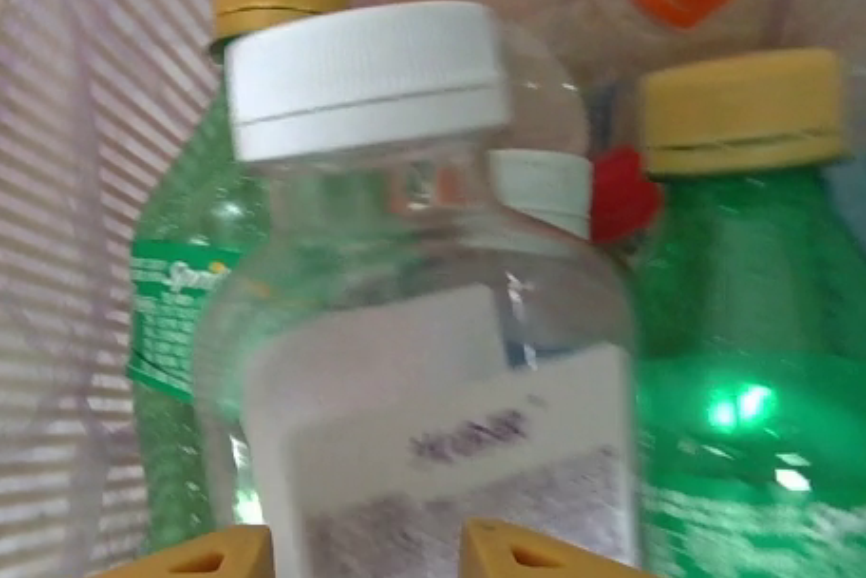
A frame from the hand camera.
Query: If I'm looking through this camera, how far away is the bottle at column 798, row 394? [mm]
Result: About 114 millimeters
Query: In the actual world, the bottle at column 798, row 394 is how far from the cap at column 764, row 109? [mm]
Result: About 45 millimeters
Query: How wide should I open the fingers to get around the cap at column 764, row 109? [mm]
Result: About 18 millimeters
